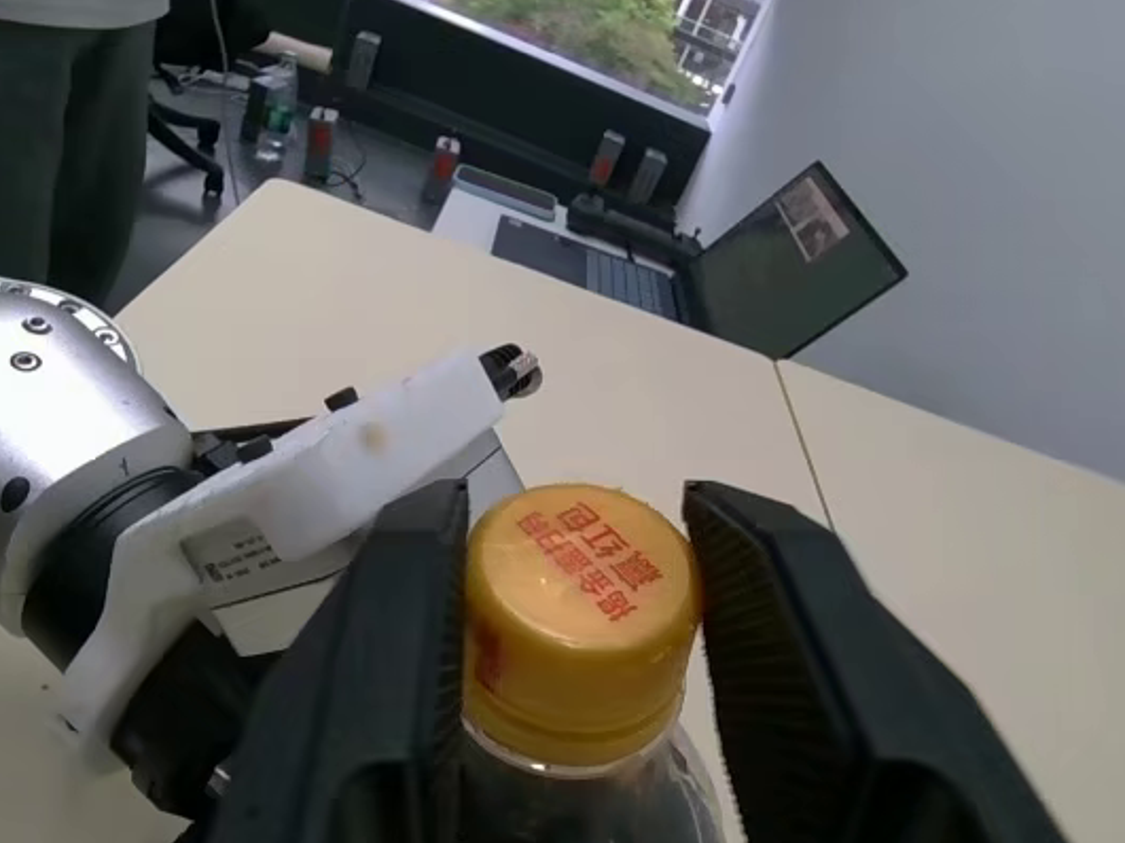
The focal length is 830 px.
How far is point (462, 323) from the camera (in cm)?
53.9
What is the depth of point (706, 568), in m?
0.09
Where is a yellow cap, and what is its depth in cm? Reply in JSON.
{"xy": [583, 602], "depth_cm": 8.6}
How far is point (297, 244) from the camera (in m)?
0.54
